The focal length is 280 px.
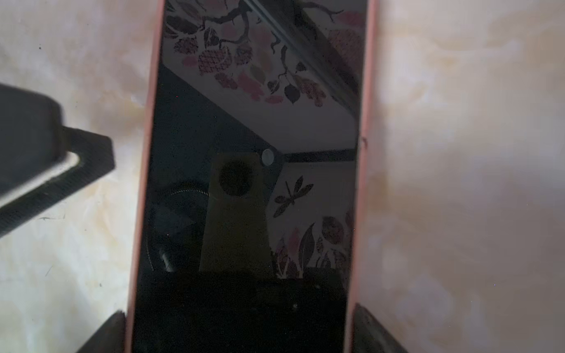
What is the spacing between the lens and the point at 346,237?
0.308 feet

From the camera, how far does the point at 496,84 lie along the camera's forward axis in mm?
92

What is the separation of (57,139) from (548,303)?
0.132 metres

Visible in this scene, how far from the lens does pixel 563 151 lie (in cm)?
8.6

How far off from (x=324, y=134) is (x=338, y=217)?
0.026 meters

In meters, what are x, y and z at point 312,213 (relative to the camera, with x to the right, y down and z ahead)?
(0.009, 0.011, 0.093)

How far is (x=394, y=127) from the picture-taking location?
0.102m

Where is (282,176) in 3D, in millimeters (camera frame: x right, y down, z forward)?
(0, 0, 93)

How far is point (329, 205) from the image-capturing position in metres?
0.094

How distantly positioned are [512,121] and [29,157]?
128 millimetres

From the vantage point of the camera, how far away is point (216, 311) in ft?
0.290

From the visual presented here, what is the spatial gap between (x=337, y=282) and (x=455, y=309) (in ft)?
0.114

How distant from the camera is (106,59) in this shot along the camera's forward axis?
173 mm

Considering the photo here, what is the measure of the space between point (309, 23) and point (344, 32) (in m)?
0.012

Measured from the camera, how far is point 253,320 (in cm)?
9.0

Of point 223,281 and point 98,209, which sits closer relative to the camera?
point 223,281

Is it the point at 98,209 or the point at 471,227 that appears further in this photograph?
the point at 98,209

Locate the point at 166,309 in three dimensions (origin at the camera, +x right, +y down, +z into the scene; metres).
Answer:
(-0.038, 0.040, 0.086)

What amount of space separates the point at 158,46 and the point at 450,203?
10.8 centimetres

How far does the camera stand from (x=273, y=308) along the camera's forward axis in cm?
9.1
